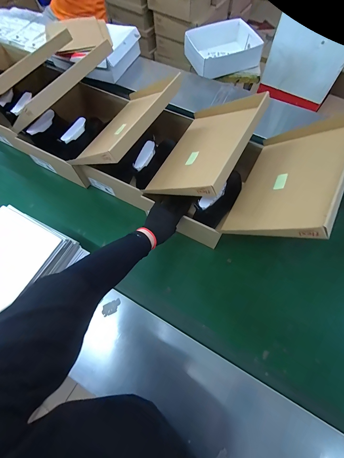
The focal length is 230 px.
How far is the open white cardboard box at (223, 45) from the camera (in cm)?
123.2
